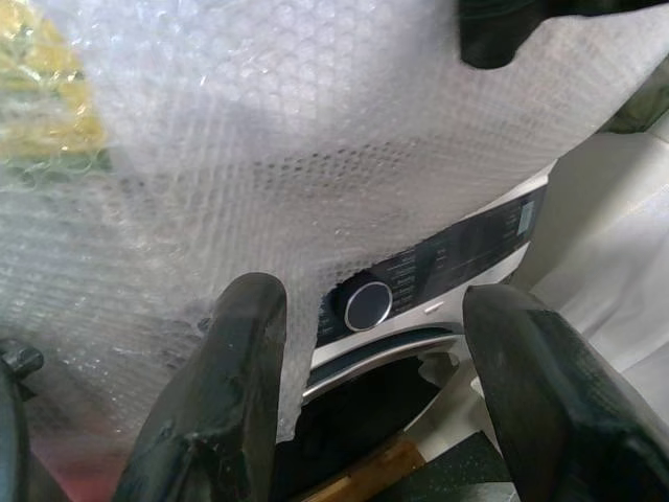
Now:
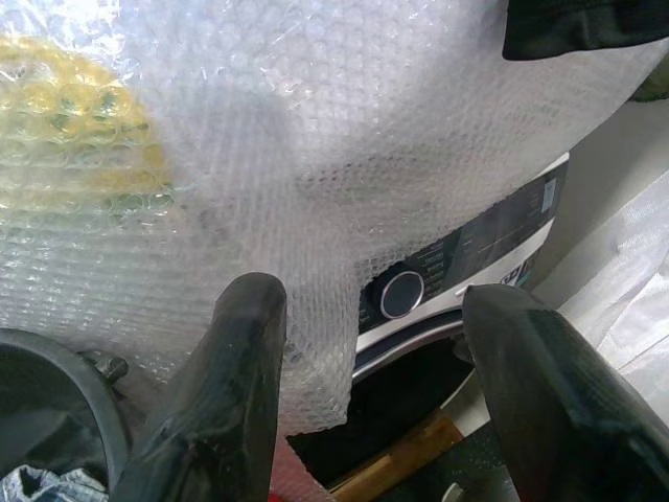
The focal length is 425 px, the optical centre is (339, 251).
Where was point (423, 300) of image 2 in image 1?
[391, 315]
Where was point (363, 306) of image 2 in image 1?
[326, 316]
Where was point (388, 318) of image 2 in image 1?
[352, 330]
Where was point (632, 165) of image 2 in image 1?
[608, 196]
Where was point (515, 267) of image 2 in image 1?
hidden
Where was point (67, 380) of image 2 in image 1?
out of view
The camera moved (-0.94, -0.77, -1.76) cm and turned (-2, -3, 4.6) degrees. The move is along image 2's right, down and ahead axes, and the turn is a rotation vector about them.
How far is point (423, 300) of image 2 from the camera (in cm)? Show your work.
Match in image 1: (391, 315)
Lens distortion: small
Without the rotation = (391, 315) rotated by (2, 3, -4.6) degrees = (418, 295)
Disparity in x = 418 - 423 = -5 px, too small to triangulate
Depth by eye ≈ 44.6 cm
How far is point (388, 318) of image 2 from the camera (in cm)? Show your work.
Match in image 1: (352, 330)
Lens distortion: small
Without the rotation = (352, 330) rotated by (2, 3, -4.6) degrees = (380, 313)
Disparity in x = 380 - 388 = -8 px, too small to triangulate
Depth by eye ≈ 41.6 cm
